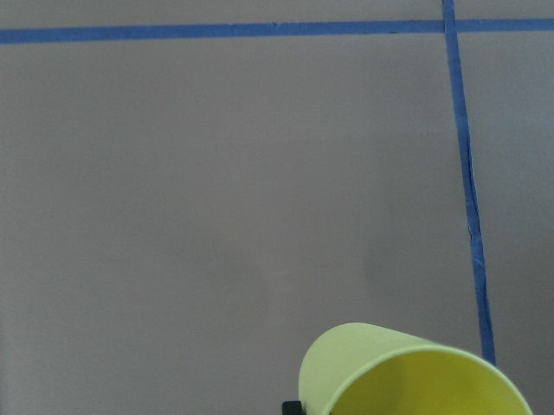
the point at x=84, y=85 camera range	291 millimeters
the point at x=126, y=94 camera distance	294 millimeters
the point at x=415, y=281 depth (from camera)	306 millimeters
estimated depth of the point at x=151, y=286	288 millimeters
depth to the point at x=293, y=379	290 millimeters
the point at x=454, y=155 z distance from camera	315 millimeters
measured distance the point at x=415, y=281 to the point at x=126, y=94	256 millimeters
